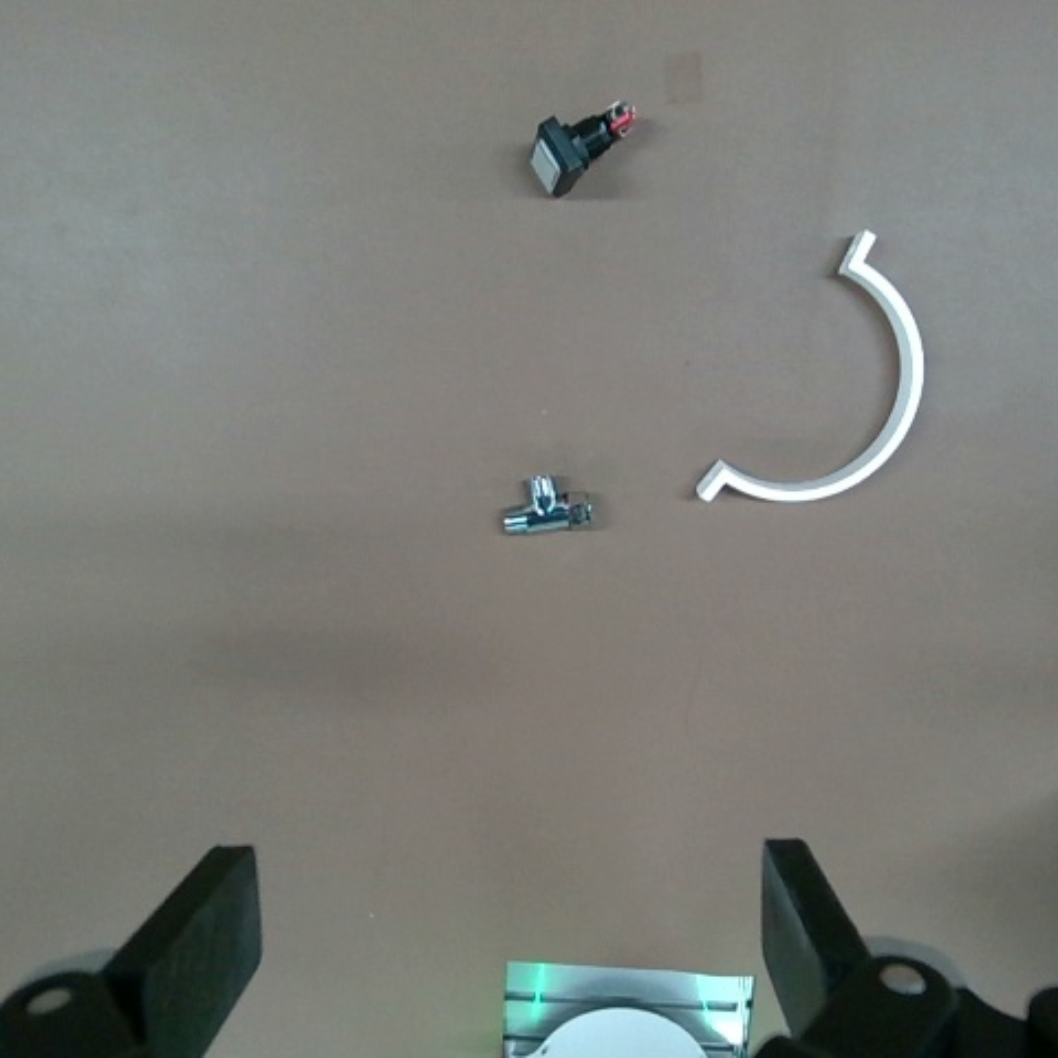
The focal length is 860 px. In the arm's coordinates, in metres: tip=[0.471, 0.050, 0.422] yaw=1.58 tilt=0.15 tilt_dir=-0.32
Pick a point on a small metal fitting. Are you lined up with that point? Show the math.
Small metal fitting: at (545, 514)
Going straight down, the gripper lands at: (584, 487)
Gap right in the picture ≈ -0.026 m
Gap up in the picture ≈ -0.015 m
Picture right, in the arm's axes = (cos(yaw), sin(yaw)) = (cos(1.58), sin(1.58)) = (-0.009, 1.000)
Picture up, in the arm's axes = (-sin(yaw), cos(yaw)) = (-1.000, -0.009)
Move = gap right · picture right + gap up · picture up = -0.026 · (-0.009, 1.000) + (-0.015) · (-1.000, -0.009) = (0.015, -0.026) m
New position = tip + move = (0.471, 0.050) + (0.015, -0.026) = (0.486, 0.024) m
Length of the move = √(0.015² + (-0.026)²) = 0.030 m
Lined up (within 0.02 m)? 0.030 ≥ 0.02, so no
